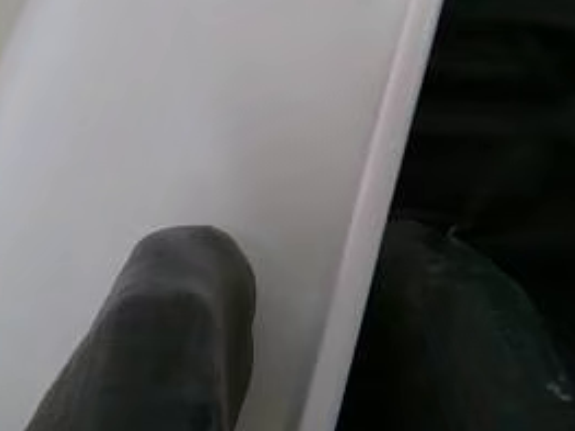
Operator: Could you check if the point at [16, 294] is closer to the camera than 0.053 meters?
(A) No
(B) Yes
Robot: (A)
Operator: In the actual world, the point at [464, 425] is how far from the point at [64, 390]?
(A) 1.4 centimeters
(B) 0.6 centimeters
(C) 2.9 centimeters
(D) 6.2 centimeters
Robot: (C)
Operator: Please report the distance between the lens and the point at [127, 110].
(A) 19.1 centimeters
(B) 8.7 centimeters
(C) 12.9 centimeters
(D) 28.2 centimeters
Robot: (C)
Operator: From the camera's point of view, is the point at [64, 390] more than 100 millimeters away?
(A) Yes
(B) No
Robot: (B)
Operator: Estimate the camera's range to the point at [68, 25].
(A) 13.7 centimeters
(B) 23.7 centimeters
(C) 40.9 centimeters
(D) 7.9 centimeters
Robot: (A)
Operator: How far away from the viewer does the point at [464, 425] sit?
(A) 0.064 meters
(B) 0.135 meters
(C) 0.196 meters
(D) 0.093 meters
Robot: (A)
